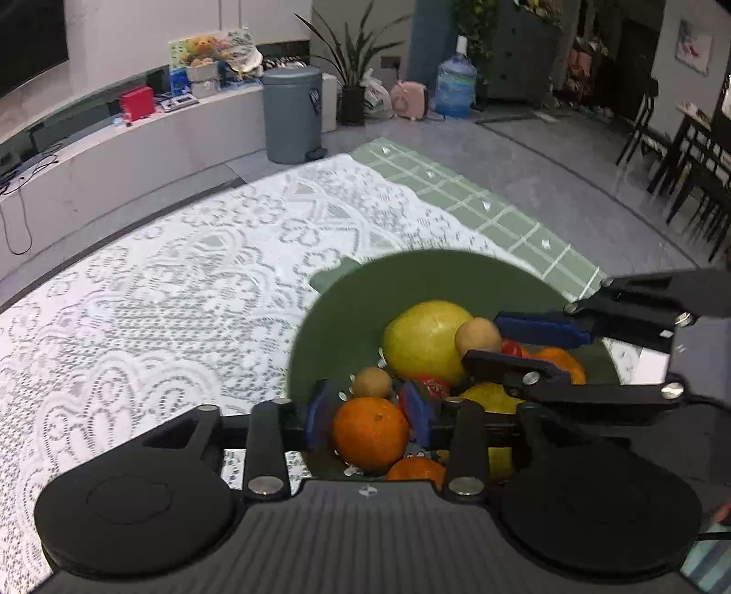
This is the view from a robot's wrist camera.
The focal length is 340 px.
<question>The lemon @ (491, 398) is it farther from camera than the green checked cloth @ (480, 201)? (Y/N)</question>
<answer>N</answer>
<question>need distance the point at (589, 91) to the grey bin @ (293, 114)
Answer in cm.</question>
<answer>458.9</answer>
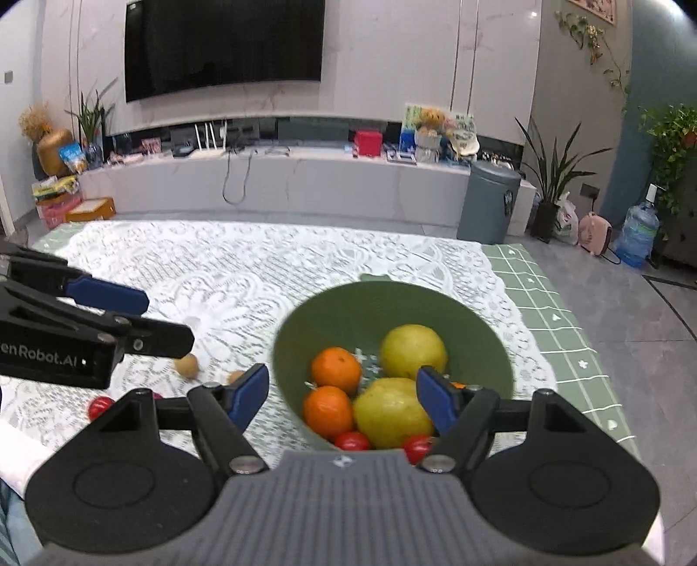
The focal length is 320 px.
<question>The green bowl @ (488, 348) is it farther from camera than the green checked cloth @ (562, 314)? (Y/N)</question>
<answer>N</answer>
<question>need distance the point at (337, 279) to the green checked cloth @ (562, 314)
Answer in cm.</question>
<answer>36.1</answer>
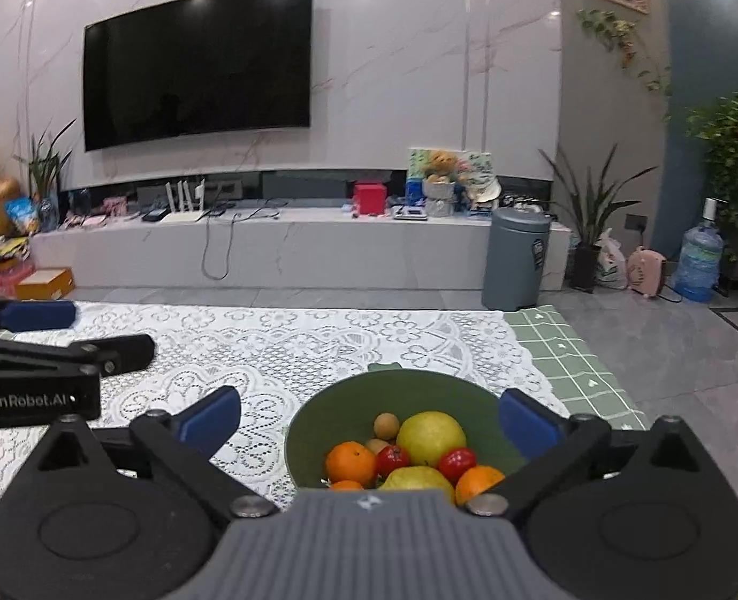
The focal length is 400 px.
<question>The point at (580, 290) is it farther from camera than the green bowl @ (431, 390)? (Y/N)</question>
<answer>Y</answer>
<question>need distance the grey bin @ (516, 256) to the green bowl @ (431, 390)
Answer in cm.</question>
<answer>123.1</answer>
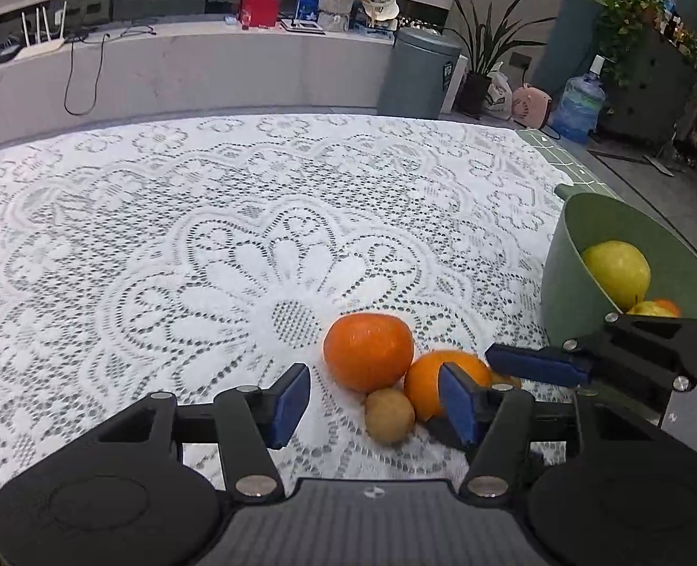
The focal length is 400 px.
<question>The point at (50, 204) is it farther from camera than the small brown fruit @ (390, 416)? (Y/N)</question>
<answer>Y</answer>
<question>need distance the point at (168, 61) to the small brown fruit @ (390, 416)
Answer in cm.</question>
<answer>140.8</answer>
